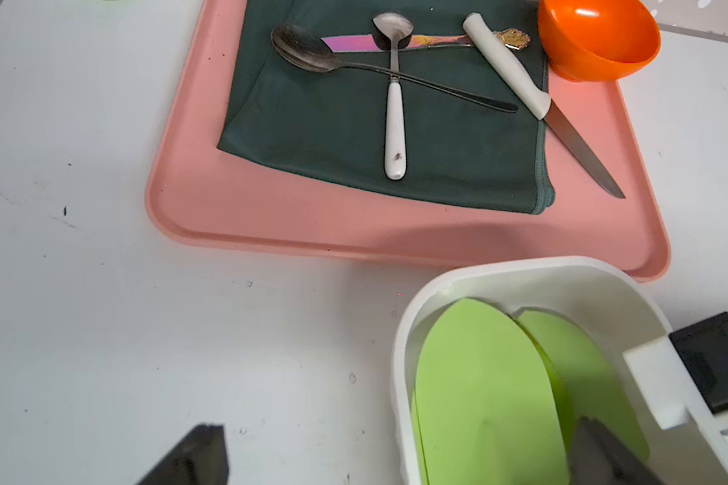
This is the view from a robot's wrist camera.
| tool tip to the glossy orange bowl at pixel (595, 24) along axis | 38.6 centimetres |
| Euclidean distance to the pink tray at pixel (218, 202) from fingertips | 23.4 centimetres |
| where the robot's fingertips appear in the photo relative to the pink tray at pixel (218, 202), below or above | below |
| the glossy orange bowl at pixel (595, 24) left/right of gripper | right |
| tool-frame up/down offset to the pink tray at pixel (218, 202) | 4.9 centimetres down |
